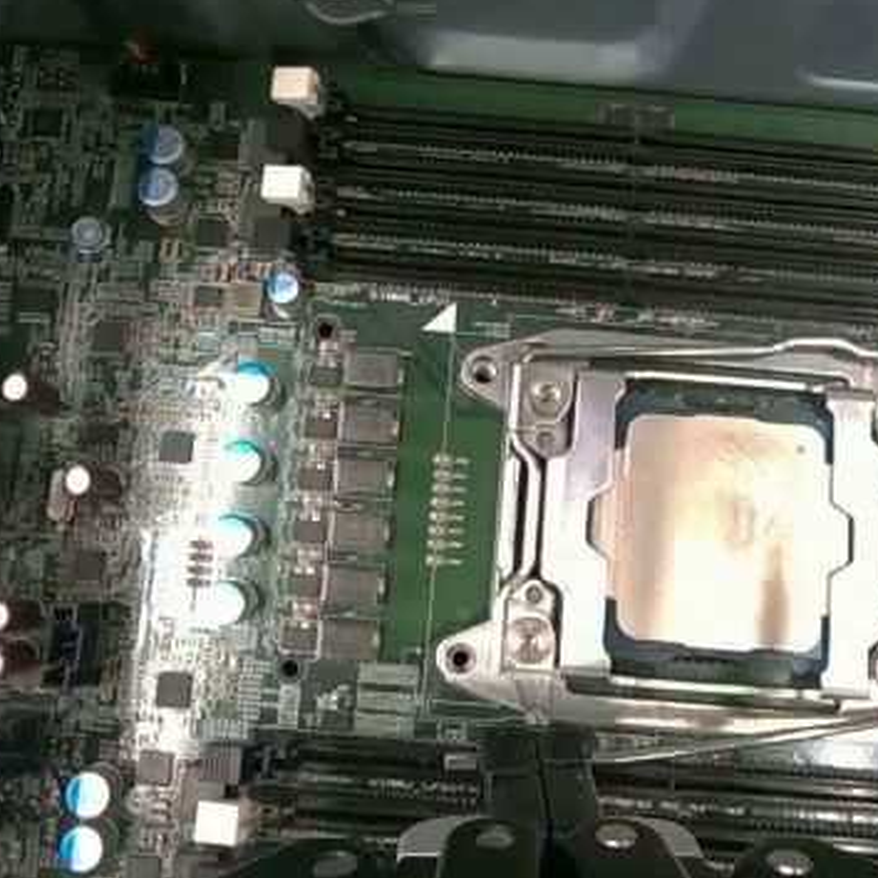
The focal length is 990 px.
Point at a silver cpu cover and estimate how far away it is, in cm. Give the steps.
Pixel: (710, 524)
Edges: (702, 730), (714, 345)
Apparent size = sqrt((714 - 702)**2 + (730 - 345)**2) = 385 px
Real size ~ 7.4 cm
Distance from the camera = focal length * real size / apparent size = 990 * 7.4 / 385 = 19.0 cm
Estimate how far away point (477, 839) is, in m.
0.115
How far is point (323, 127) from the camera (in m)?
0.190
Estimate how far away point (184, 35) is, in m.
0.200
